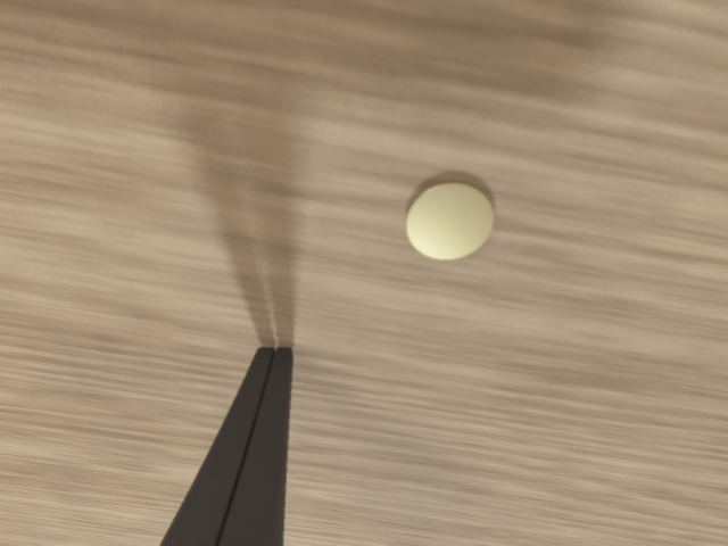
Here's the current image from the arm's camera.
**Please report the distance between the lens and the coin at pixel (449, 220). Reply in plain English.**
8.7 centimetres.

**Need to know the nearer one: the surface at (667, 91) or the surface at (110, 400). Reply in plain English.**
Looks like the surface at (667, 91).

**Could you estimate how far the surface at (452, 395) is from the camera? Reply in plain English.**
That's 13.0 centimetres.

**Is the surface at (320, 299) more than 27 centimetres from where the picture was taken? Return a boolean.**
False

